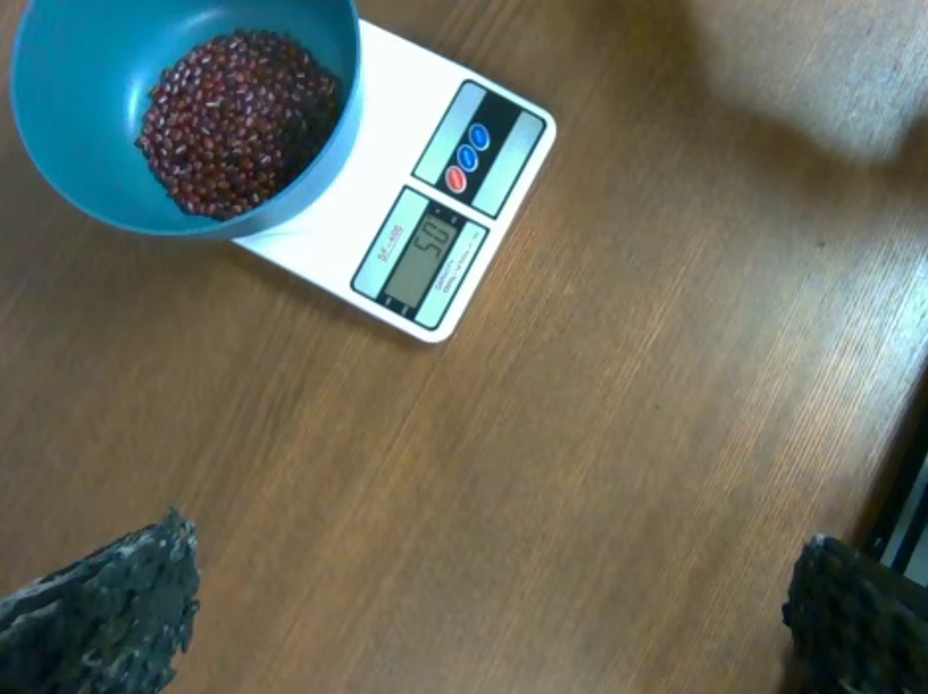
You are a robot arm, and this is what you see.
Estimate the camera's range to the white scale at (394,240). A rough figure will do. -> 0.36 meters.
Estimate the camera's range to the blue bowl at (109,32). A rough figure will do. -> 0.34 meters.
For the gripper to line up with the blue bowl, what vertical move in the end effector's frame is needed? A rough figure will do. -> 0.07 meters up.
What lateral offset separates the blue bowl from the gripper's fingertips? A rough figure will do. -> 0.21 meters left.
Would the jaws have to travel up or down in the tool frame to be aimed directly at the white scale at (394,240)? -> Down.
